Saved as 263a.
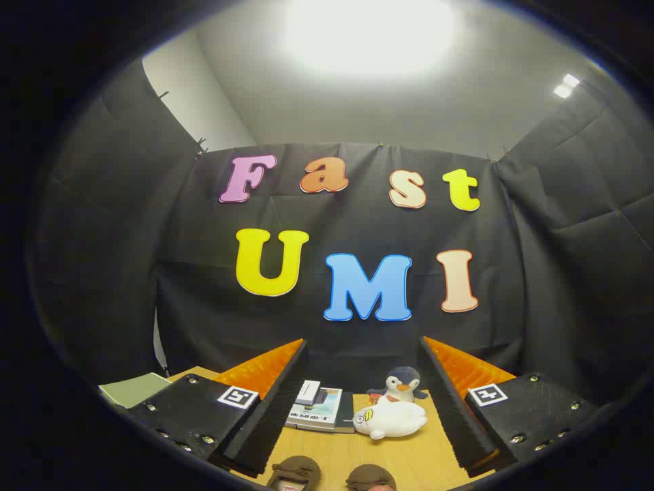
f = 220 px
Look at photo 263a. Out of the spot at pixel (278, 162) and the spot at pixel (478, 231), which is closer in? spot at pixel (478, 231)
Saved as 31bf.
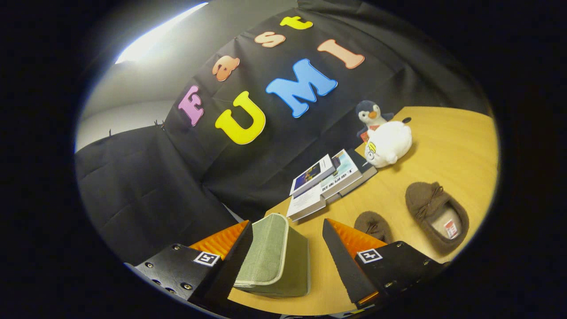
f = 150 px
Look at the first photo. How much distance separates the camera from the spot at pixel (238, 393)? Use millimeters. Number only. 68
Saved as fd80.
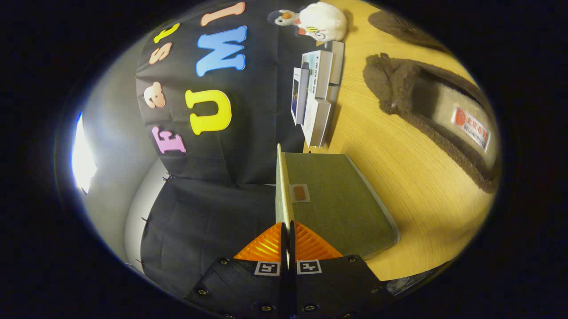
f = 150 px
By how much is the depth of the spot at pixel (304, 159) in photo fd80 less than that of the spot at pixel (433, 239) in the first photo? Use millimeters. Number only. 604
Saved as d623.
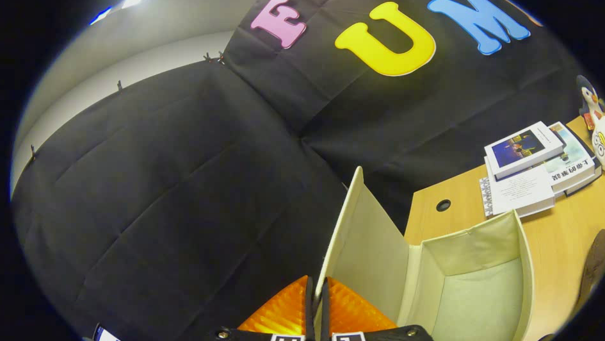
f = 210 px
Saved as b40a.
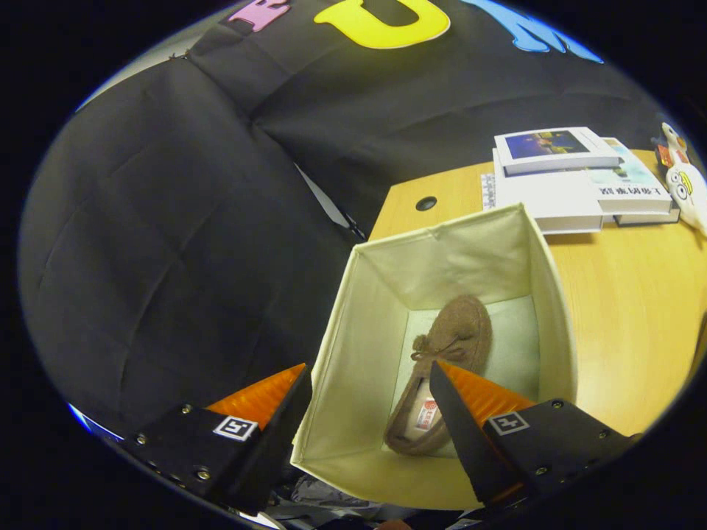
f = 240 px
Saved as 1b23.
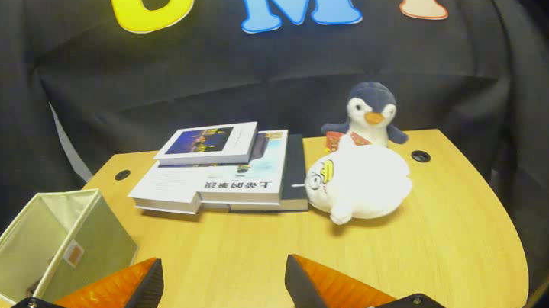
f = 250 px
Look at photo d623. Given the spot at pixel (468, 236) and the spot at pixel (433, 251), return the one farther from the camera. spot at pixel (433, 251)
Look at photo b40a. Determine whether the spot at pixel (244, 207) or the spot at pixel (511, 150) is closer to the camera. spot at pixel (511, 150)
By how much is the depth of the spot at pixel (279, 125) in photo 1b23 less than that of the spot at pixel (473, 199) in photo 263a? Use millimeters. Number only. 140
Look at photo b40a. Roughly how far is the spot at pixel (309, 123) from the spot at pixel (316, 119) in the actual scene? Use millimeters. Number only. 31
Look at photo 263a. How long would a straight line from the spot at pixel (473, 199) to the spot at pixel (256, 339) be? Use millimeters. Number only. 1287
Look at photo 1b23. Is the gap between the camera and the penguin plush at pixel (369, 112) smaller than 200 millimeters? No.
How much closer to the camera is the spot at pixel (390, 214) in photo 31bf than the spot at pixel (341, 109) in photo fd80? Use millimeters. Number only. 70
